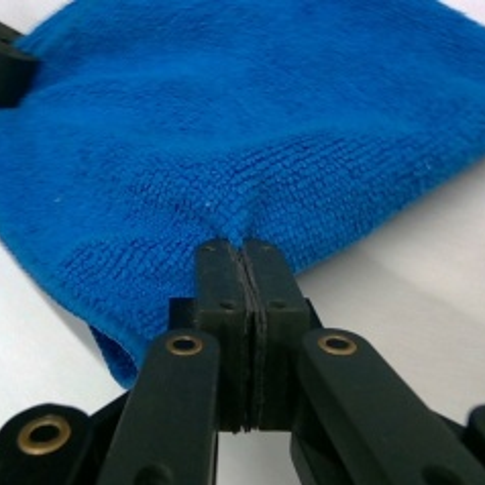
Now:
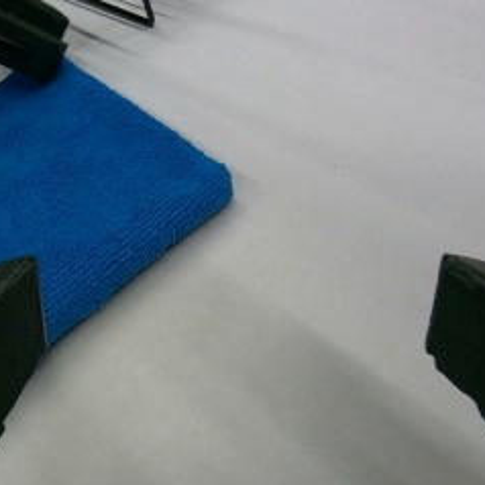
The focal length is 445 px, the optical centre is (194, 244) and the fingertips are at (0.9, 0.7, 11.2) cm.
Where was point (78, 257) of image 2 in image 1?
[362, 160]
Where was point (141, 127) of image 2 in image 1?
[407, 7]
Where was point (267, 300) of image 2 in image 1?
out of view
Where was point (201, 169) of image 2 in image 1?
out of view
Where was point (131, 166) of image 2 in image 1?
[398, 61]
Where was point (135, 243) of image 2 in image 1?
[438, 154]
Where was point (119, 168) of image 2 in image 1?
[378, 64]
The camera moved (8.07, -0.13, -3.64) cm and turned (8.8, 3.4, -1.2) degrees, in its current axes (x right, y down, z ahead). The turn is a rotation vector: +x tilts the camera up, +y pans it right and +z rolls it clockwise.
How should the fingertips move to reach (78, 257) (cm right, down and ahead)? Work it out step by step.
In image 1: (362, 160)
Lens distortion: small
With the camera's turn undone = (362, 160) rotated by (-8.8, -3.4, 1.2) degrees = (331, 233)
Disparity in x = 331 - 78 = 253 px
Pixels from centre = 331 - 194 = 137 px
Depth = (focal length · move right - pixels from centre · move ahead) / disparity = (445 · 8.07 - 137 · (-3.64)) / 253 = (3591.15 - (-498.68)) / 253 = 4089.83 / 253 = 16.2 cm
Right of the camera = (x - centre x) · depth / focal length = (78 - 194) · 16.2 / 445 = -4.2 cm
Down from the camera = (y - centre y) · depth / focal length = (257 - 244) · 16.2 / 445 = 0.5 cm
Offset = (right, down, depth) - fingertips = (-4.2, 0.5, 16.2) - (0.9, 0.7, 11.2) = (-5.1, -0.2, 5.0) cm
Is that point where the fingertips would close? no
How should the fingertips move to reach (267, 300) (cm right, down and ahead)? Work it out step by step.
In image 1: out of view, so can't triangulate
Depth by eye ≈ 15.5 cm
Right of the camera = (x - centre x) · depth / focal length = (267 - 194) · 15.5 / 445 = 2.5 cm
Down from the camera = (y - centre y) · depth / focal length = (300 - 244) · 15.5 / 445 = 2.0 cm
Offset = (right, down, depth) - fingertips = (2.5, 2.0, 15.5) - (0.9, 0.7, 11.2) = (1.6, 1.3, 4.3) cm
Is that point where the fingertips would close? no
